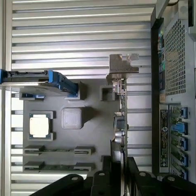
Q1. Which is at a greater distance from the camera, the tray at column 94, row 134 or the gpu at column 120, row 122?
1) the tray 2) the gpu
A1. 1

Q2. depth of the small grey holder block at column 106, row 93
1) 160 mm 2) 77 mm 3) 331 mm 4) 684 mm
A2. 3

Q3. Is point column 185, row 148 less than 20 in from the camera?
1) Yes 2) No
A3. 1

